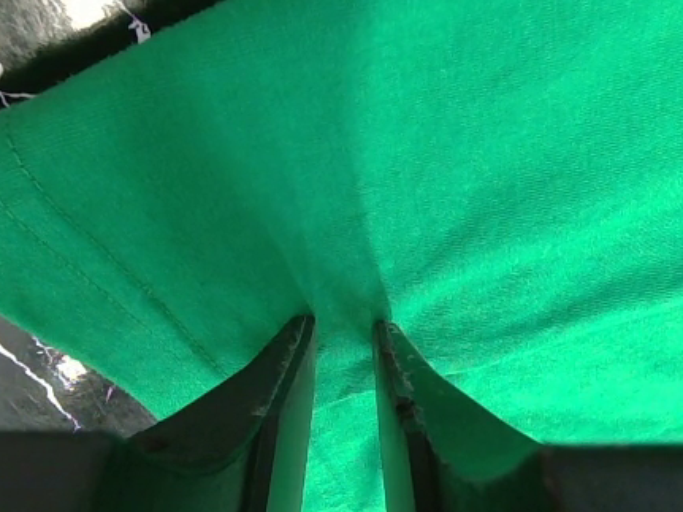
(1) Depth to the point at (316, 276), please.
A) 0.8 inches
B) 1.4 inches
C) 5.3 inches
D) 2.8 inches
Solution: C)
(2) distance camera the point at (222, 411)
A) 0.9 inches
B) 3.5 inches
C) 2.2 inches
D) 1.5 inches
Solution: B)
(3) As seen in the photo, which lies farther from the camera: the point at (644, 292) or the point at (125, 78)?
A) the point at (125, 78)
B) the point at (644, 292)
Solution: B)
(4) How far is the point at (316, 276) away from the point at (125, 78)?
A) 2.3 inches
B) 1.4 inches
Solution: A)
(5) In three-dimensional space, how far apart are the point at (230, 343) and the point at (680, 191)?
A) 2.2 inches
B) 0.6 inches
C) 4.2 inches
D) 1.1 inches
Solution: C)
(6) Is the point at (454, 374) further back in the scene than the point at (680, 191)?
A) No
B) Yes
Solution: B)
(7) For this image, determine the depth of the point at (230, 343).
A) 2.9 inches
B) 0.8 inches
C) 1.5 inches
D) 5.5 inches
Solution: D)
